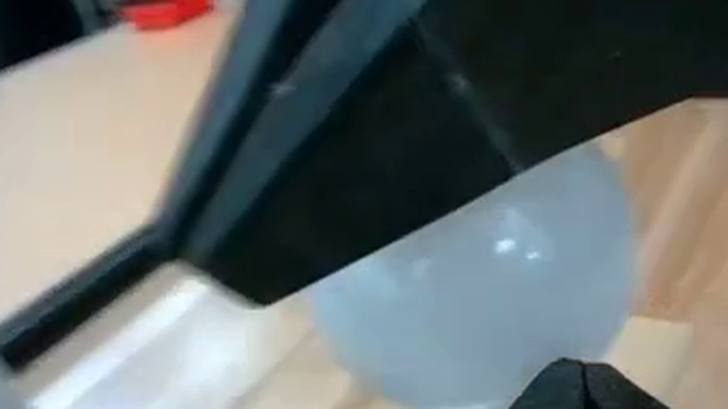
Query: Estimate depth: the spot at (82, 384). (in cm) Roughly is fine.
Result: Roughly 35 centimeters from the viewpoint.
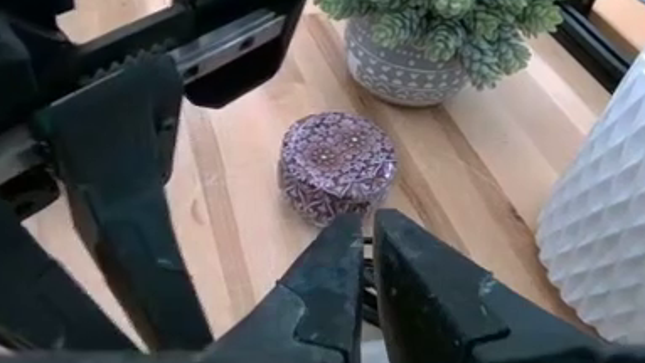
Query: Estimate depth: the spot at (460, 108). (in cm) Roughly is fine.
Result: Roughly 37 centimeters from the viewpoint.
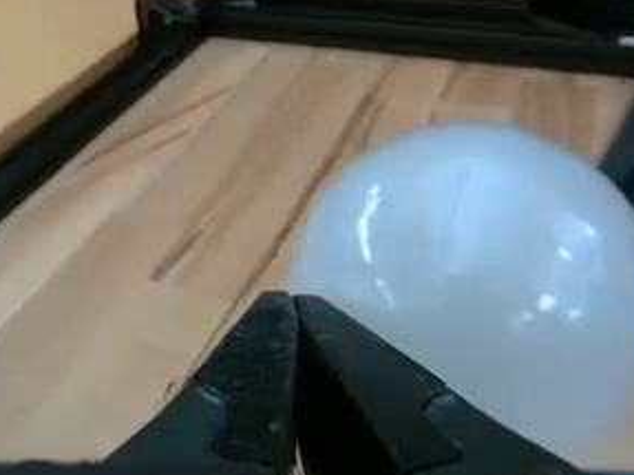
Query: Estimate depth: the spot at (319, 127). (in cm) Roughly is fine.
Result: Roughly 43 centimeters from the viewpoint.
